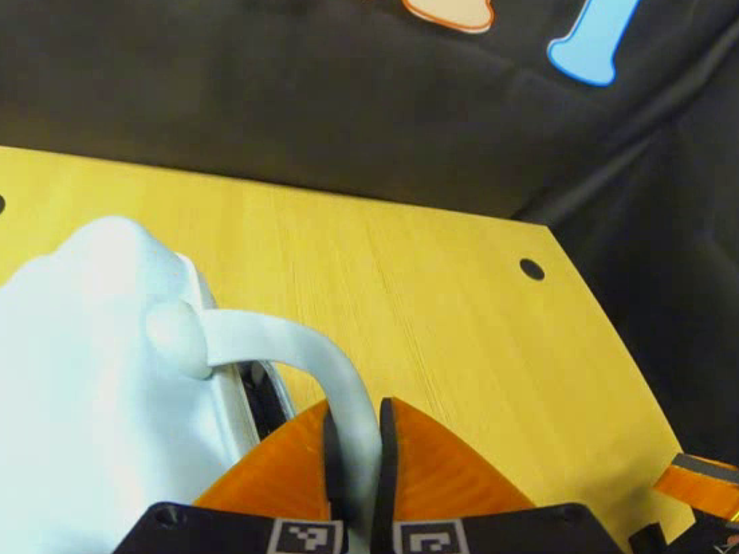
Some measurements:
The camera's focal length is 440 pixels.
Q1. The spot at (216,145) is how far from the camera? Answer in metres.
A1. 0.556 metres

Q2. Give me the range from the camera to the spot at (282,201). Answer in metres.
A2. 0.618 metres

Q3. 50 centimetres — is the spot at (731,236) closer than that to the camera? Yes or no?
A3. no

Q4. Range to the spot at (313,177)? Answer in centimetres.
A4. 64.8 centimetres

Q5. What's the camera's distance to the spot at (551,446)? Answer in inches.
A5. 18.6 inches

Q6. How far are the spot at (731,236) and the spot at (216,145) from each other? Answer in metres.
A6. 1.049 metres

